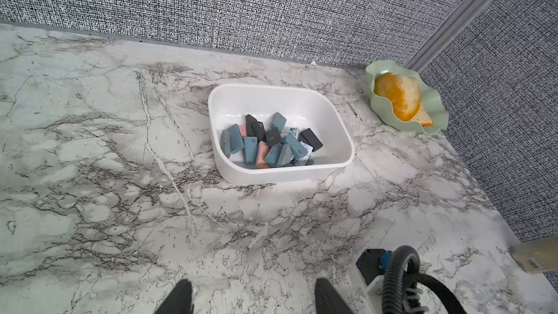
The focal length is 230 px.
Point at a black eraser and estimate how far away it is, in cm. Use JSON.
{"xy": [307, 136], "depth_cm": 44.7}
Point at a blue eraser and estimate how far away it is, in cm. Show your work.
Pixel: (234, 131)
Edges: (233, 125), (237, 151)
Size in the image = √((237 - 233)² + (151 - 125)²) = 26 px
Real size ≈ 4.4 cm
Depth = focal length · real size / size in the image = 230 · 4.4 / 26 = 38.9 cm
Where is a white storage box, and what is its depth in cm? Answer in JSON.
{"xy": [307, 109], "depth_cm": 45.9}
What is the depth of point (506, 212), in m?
0.569
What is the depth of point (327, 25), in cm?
57.9
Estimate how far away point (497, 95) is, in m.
0.582
